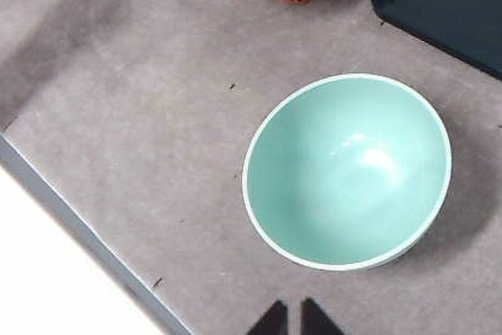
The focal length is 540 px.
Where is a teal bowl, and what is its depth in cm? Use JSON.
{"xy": [347, 171], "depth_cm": 36.1}
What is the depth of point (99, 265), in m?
0.400
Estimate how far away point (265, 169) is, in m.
0.340
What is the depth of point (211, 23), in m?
0.453
